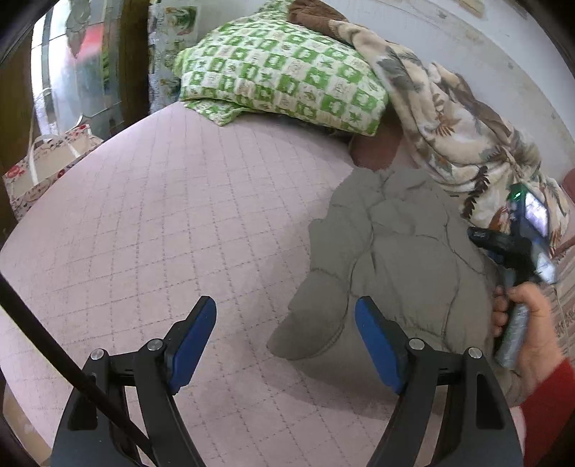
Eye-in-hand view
The range from the camera to the spot at column 316, row 196 is 0.358 meters.
The vector from the spot at column 97, row 216 to the spot at column 396, row 345 has a length of 0.365 meters.
Measured from the camera, the farther of the spot at column 396, row 345 and the spot at column 97, row 216 is the spot at column 97, row 216.
Of the spot at column 226, row 343 and the spot at column 153, row 204, the shallower in depth is the spot at column 226, row 343.
